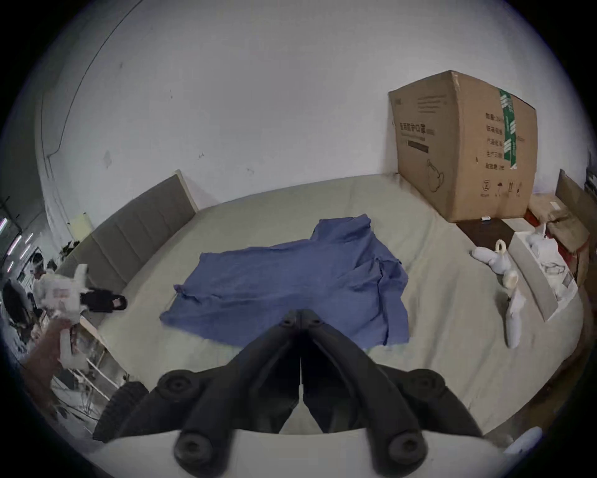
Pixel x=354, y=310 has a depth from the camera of 32.1cm.
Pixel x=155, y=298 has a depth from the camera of 50.3cm.
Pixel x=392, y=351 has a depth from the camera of 23.9cm.
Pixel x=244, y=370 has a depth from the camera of 5.3cm.
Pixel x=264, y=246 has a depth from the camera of 60.5cm.
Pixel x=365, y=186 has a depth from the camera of 83.2cm.
